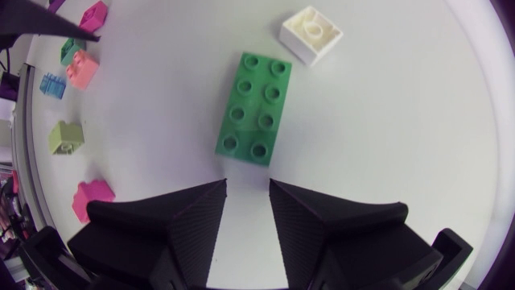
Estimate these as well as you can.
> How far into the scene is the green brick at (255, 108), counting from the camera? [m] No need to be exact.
About 0.10 meters.
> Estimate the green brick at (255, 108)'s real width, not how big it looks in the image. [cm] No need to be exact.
3 centimeters
